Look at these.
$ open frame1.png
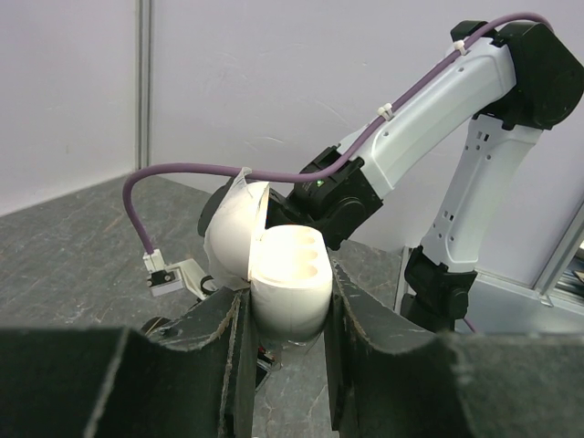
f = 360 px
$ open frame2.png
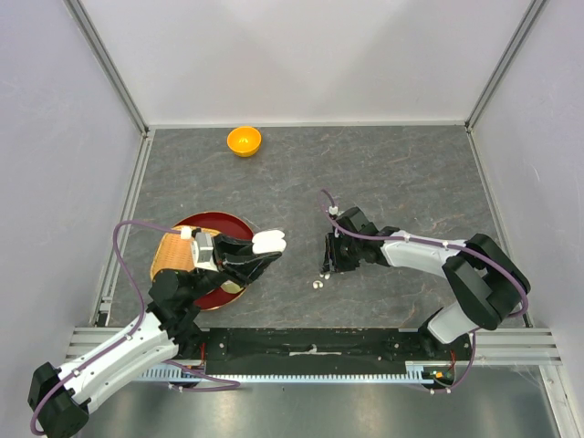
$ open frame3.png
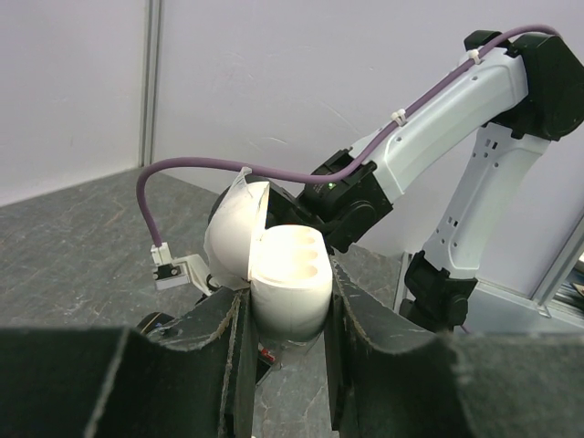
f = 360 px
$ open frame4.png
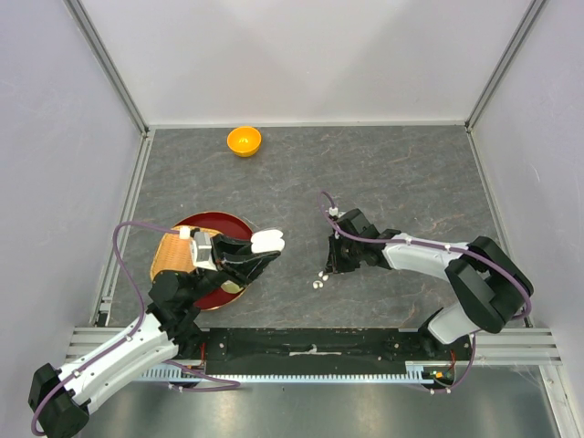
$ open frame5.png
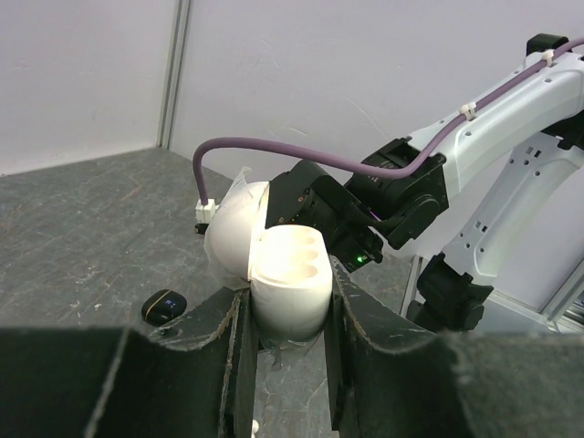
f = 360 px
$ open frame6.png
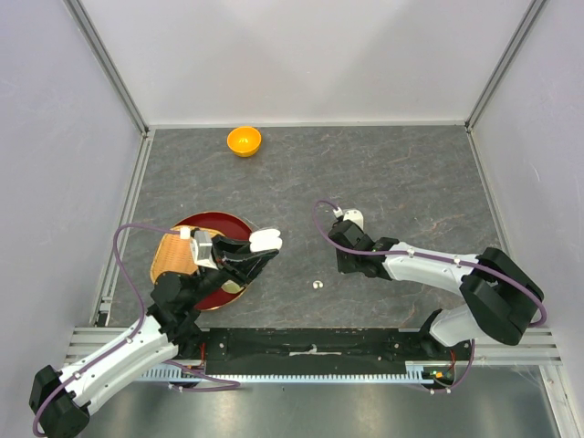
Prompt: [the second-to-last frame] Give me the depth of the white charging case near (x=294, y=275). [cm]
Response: 10.3cm

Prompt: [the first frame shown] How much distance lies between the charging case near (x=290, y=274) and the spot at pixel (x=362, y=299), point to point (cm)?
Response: 2.3cm

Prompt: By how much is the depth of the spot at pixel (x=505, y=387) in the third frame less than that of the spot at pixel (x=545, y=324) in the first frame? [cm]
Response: 63.1cm

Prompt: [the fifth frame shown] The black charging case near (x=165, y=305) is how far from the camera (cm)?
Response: 44.0cm

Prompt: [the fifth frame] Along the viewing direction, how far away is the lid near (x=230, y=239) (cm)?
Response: 11.3cm

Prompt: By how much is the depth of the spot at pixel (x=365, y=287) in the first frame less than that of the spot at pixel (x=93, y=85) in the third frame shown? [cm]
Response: 10.7cm

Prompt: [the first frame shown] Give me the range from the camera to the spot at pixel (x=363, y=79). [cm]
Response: 73.4cm

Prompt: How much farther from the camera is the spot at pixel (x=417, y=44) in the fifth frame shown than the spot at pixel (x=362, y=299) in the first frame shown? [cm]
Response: 59.2cm

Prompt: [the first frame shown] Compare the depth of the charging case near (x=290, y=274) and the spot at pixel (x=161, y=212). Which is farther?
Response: the spot at pixel (x=161, y=212)

